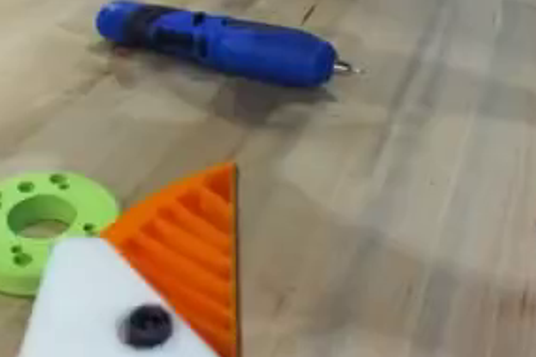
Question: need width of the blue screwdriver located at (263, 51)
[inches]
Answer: About 1.7 inches.

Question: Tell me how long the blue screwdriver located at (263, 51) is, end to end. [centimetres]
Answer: It's about 22.6 centimetres long.

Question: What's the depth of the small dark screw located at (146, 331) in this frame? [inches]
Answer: I'd estimate 5.1 inches.

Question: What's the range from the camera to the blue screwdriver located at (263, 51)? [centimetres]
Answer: Close to 54.3 centimetres.

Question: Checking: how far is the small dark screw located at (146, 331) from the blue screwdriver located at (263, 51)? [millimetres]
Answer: I'd say 433 millimetres.

